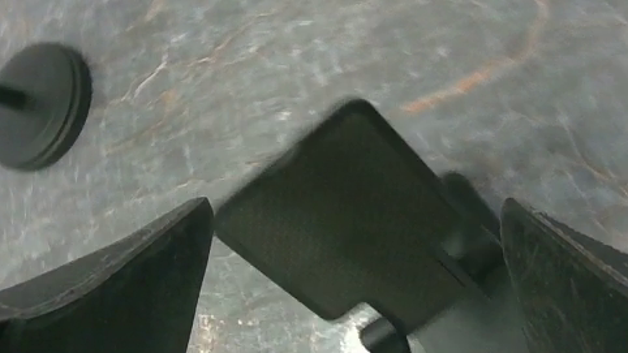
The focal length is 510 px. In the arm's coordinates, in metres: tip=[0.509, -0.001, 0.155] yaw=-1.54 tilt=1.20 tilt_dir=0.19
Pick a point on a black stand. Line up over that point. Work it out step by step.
Black stand: pixel (39, 98)
Spot straight below the gripper: (388, 226)
Gap right in the image ≈ -0.323 m
Gap up in the image ≈ 0.133 m
Image right, in the arm's axes = (cos(yaw), sin(yaw)) = (cos(-1.54), sin(-1.54)) = (0.031, -1.000)
Image up, in the arm's axes = (-sin(yaw), cos(yaw)) = (1.000, 0.031)
Move = gap right × image right + gap up × image up = -0.323 × (0.031, -1.000) + 0.133 × (1.000, 0.031) = (0.123, 0.327) m
New position = tip + move = (0.509, -0.001) + (0.123, 0.327) = (0.632, 0.326) m
Distance to move = √(0.123² + 0.327²) = 0.349 m
Lined up before the move (within 0.02 m)? 0.349 ≥ 0.02, so no
